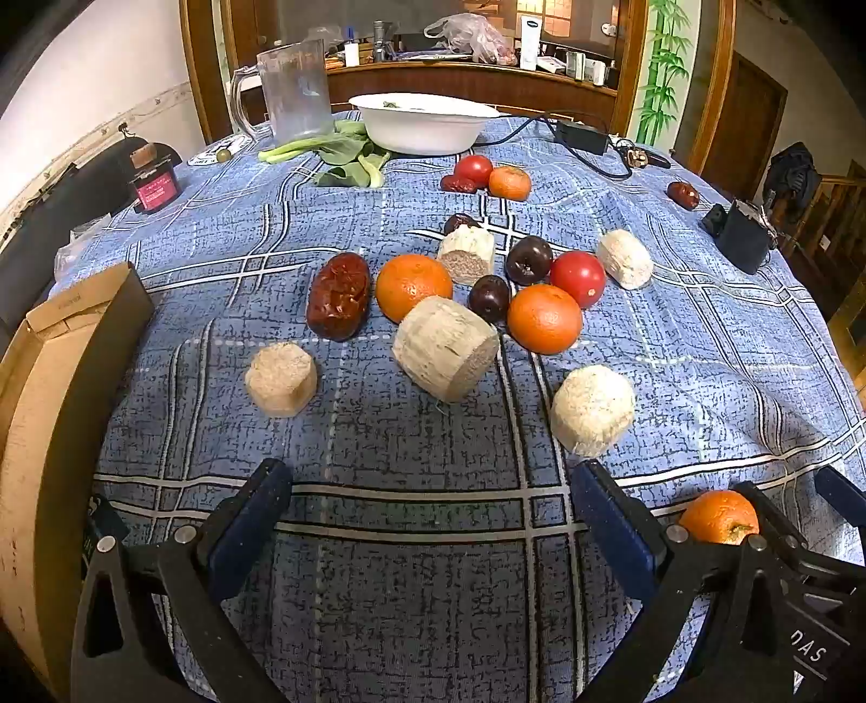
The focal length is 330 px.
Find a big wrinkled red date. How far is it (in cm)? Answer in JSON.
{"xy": [338, 294], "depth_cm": 13.3}
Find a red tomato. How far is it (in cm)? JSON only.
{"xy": [578, 278], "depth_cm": 14.4}
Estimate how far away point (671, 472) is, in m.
0.105
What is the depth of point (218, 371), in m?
0.132
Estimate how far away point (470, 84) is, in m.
0.599
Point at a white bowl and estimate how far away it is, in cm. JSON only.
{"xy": [422, 127], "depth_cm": 23.6}
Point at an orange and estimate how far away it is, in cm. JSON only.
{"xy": [509, 183], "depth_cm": 21.5}
